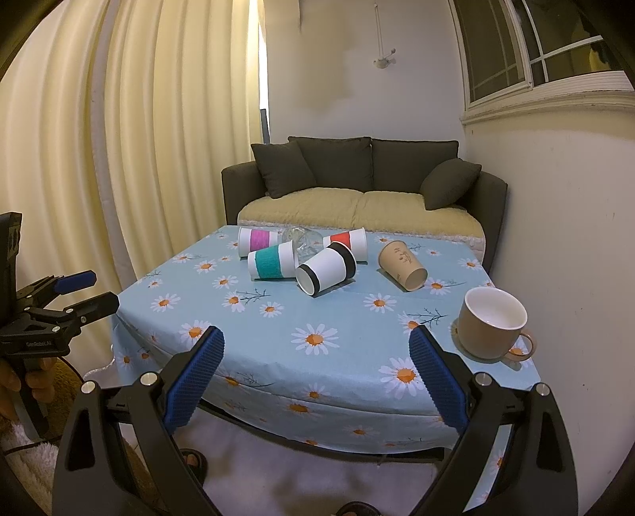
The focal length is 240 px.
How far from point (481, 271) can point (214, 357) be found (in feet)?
1.833

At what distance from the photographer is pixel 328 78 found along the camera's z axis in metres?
1.306

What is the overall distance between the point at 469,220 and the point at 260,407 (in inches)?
40.26

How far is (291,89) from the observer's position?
1.413 m

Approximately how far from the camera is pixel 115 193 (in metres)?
0.684

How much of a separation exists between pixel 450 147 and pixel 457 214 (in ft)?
1.711

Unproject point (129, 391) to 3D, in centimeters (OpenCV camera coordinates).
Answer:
(-6.4, 4.4, 5.7)

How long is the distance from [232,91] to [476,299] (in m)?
1.681

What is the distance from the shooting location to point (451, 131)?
4.035 ft

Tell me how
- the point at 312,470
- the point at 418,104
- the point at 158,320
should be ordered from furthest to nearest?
the point at 418,104
the point at 312,470
the point at 158,320

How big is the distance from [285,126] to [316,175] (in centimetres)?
53.3

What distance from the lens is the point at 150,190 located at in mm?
860

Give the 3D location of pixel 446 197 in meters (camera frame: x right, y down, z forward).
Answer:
(0.601, -0.304, 0.969)

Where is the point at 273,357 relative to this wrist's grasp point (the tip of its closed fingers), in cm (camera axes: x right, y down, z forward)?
(-5.5, 8.5, 16.8)

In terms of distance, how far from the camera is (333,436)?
329 mm

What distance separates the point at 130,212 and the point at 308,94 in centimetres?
135.4

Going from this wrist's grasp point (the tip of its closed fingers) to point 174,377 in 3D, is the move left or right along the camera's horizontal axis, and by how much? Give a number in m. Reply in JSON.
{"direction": "left", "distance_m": 0.052}

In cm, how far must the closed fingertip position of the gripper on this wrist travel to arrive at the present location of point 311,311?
25.9

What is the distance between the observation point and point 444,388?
74 millimetres

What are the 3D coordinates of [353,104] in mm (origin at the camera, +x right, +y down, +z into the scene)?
(254, -1051, 1354)

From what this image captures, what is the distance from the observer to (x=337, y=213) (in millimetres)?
1033

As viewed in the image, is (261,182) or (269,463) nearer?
(269,463)

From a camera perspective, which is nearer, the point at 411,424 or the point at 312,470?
the point at 411,424

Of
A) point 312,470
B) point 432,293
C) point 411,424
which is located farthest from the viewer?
point 312,470

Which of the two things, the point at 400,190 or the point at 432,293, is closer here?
the point at 432,293

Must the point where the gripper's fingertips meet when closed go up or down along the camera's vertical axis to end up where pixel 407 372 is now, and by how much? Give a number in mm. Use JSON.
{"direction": "down", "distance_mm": 96}

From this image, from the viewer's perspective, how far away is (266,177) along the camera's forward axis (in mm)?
1215
